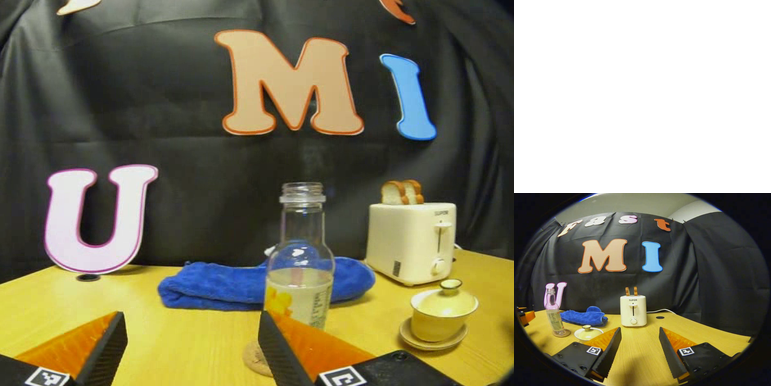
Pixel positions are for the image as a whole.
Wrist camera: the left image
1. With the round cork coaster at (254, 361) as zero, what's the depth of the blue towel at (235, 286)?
176 millimetres farther.
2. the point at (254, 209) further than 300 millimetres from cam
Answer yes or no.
yes
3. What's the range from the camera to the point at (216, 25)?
Depth: 547 millimetres.
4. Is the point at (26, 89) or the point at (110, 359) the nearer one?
The point at (110, 359), I think.
